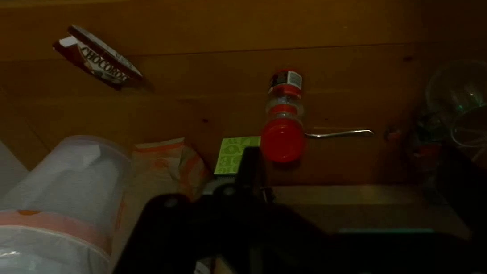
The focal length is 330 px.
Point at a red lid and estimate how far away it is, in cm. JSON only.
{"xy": [282, 145], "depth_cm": 37.6}
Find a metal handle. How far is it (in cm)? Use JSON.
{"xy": [365, 132], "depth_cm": 54.7}
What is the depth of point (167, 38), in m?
0.451
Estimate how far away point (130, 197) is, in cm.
49.4
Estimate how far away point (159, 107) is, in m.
0.532
